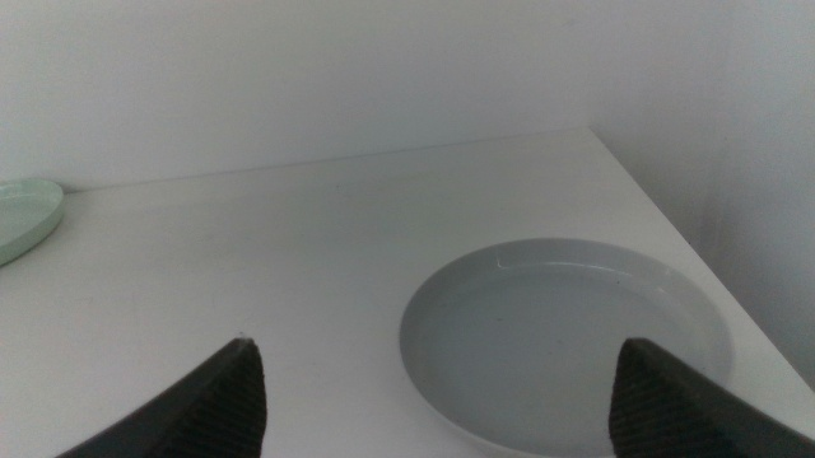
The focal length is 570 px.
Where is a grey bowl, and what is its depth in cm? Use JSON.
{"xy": [567, 341], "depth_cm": 35.5}
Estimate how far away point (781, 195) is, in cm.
52.2
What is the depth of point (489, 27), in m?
0.569
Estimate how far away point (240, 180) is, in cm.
62.1
